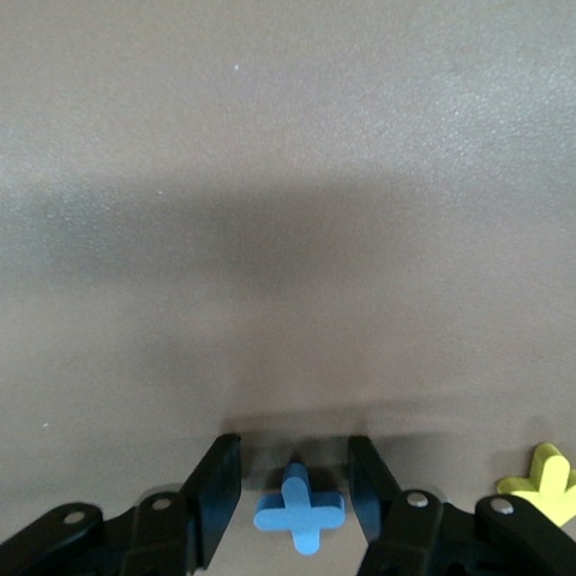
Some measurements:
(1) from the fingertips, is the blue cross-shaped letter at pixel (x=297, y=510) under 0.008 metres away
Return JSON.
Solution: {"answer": false}
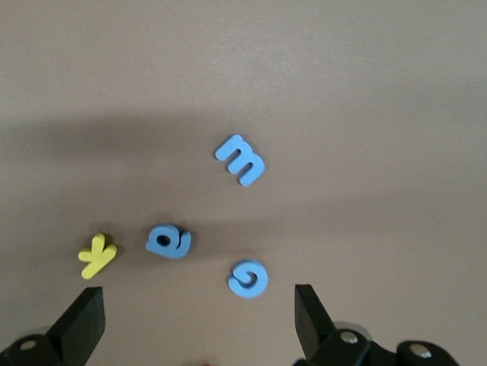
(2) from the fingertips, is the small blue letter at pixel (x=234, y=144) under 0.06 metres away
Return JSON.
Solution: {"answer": false}
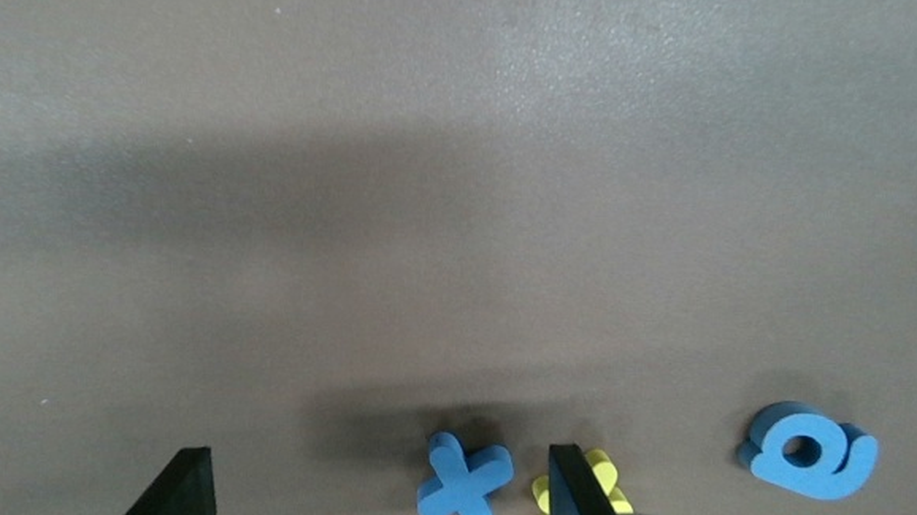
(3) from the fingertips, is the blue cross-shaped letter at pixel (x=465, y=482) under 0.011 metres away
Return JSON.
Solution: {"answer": false}
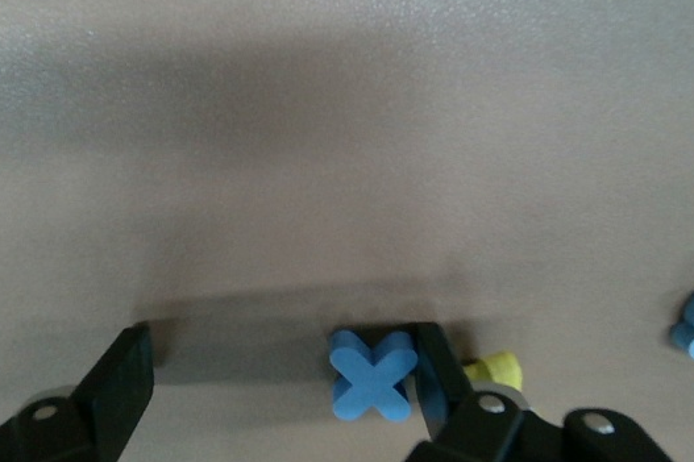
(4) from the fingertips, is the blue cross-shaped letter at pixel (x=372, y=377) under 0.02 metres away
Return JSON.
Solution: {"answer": false}
